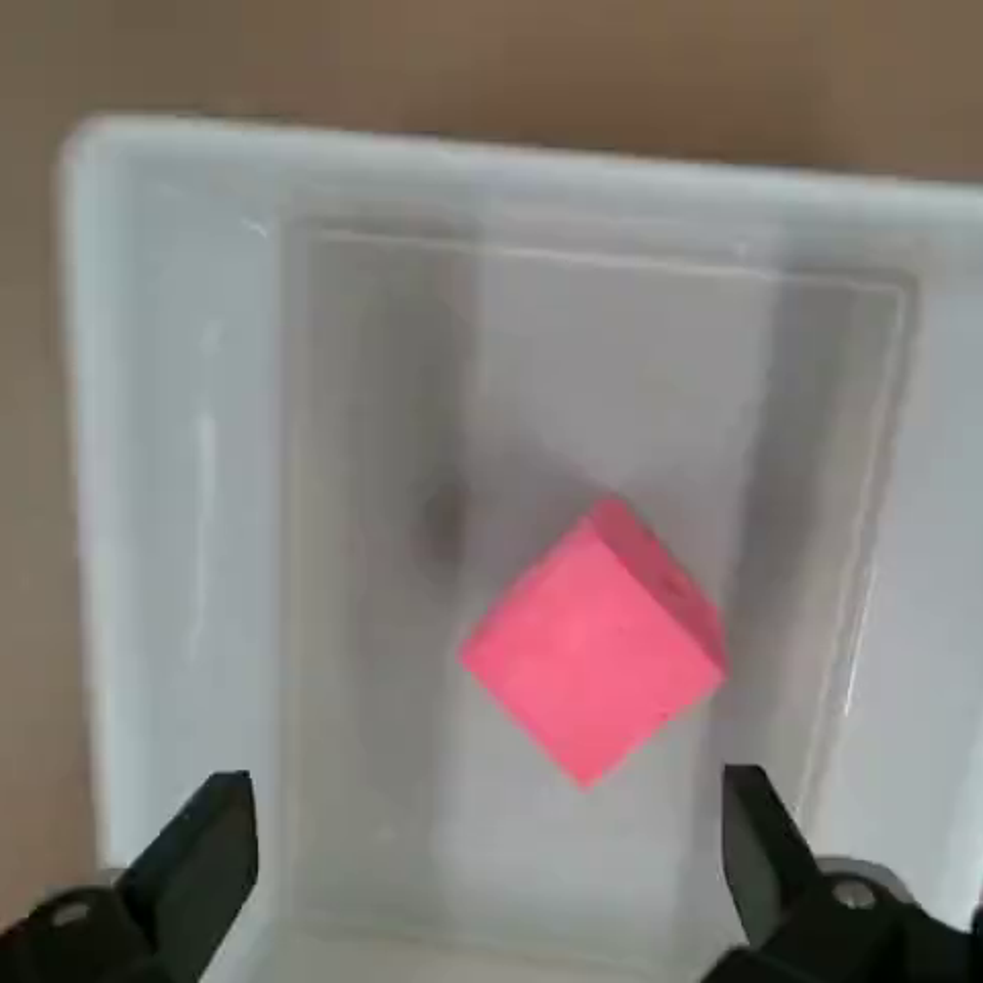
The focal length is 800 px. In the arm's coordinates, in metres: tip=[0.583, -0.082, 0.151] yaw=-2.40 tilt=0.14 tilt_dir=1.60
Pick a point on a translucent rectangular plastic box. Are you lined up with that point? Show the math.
Translucent rectangular plastic box: pixel (369, 359)
Spot straight below the gripper: (534, 628)
Gap right in the picture ≈ -0.063 m
Gap up in the picture ≈ 0.073 m
Picture right, in the arm's axes = (cos(yaw), sin(yaw)) = (cos(-2.40), sin(-2.40)) = (-0.737, -0.675)
Picture up, in the arm's axes = (-sin(yaw), cos(yaw)) = (0.675, -0.737)
Move = gap right * picture right + gap up * picture up = -0.063 * (-0.737, -0.675) + 0.073 * (0.675, -0.737) = (0.096, -0.011) m
New position = tip + move = (0.583, -0.082) + (0.096, -0.011) = (0.679, -0.093) m
Length of the move = sqrt(0.096^2 + (-0.011)^2) = 0.097 m
Lined up (within 0.02 m)? 0.097 >= 0.02, so no
